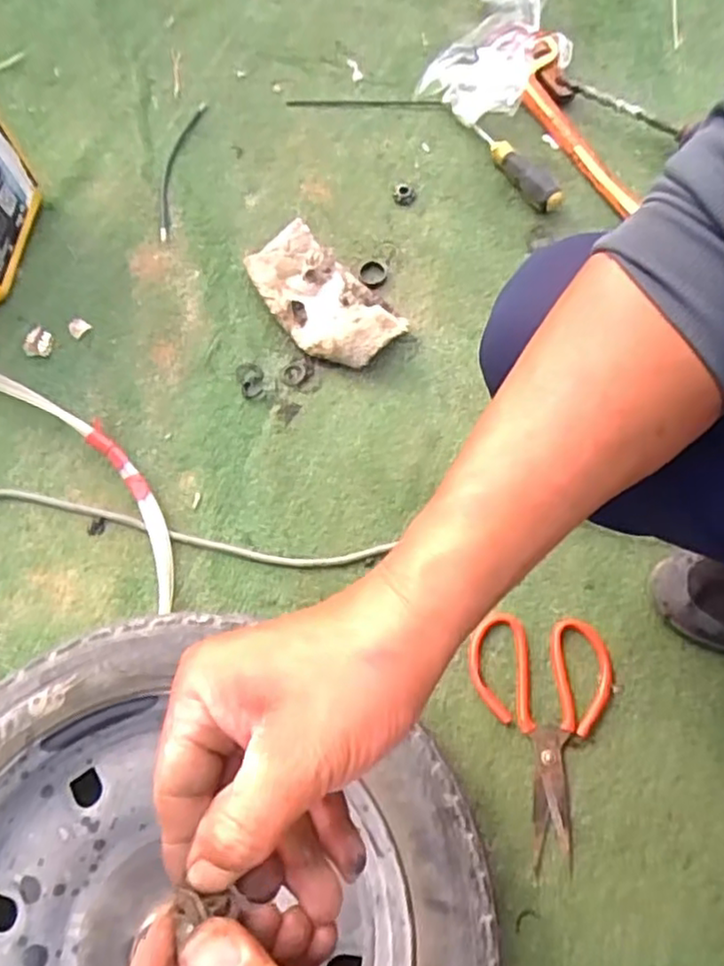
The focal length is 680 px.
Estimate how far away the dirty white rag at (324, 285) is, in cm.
71.6
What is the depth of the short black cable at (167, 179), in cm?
80.0
